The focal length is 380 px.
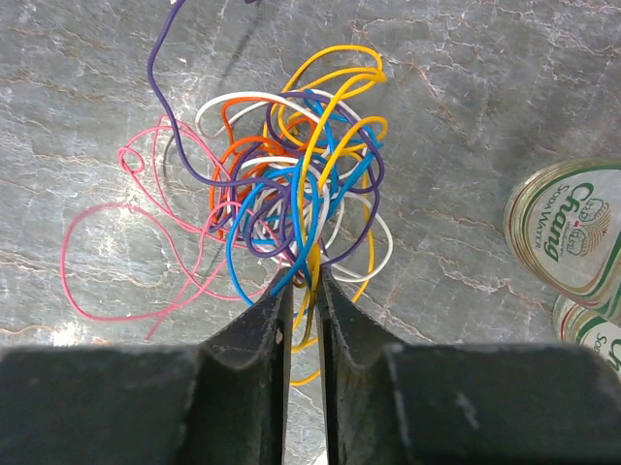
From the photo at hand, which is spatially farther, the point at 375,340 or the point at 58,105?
the point at 58,105

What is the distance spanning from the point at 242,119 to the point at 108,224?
9.0 centimetres

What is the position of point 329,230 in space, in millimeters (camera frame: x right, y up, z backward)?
(11, 2, -203)

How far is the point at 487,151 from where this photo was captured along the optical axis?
197mm

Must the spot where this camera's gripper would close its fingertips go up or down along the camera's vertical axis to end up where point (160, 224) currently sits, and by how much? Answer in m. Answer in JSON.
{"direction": "up", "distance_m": 0.023}

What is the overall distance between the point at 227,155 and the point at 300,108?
4.7 cm

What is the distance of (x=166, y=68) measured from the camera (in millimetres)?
182

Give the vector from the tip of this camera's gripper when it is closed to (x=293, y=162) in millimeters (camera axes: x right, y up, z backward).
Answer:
(-5, 50, -20)

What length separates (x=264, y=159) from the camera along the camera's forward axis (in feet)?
0.562

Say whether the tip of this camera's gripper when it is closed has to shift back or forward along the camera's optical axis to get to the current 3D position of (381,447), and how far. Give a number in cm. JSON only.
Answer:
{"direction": "back", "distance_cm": 10.2}

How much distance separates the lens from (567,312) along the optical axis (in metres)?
0.201

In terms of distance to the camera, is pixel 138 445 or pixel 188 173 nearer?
pixel 138 445

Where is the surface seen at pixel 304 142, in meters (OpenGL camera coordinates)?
(-0.002, 0.044, -0.187)

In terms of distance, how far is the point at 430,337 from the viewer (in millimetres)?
221

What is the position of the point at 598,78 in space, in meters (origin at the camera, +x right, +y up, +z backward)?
(0.147, 0.078, -0.190)

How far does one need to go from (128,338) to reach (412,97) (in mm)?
202

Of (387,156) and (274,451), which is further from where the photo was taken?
(387,156)

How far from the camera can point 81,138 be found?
0.188 meters

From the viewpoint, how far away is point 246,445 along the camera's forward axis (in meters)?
0.061

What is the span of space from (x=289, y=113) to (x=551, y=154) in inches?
5.48

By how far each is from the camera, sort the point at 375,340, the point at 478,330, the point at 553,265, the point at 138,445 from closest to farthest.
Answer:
the point at 138,445, the point at 375,340, the point at 553,265, the point at 478,330

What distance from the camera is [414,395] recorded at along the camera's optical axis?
0.034 metres

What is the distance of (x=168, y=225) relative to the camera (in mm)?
200

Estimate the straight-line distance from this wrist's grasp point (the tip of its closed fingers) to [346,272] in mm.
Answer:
64

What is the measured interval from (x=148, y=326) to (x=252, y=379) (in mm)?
185

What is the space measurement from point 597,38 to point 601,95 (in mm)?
28

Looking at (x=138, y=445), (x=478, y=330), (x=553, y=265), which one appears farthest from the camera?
(x=478, y=330)
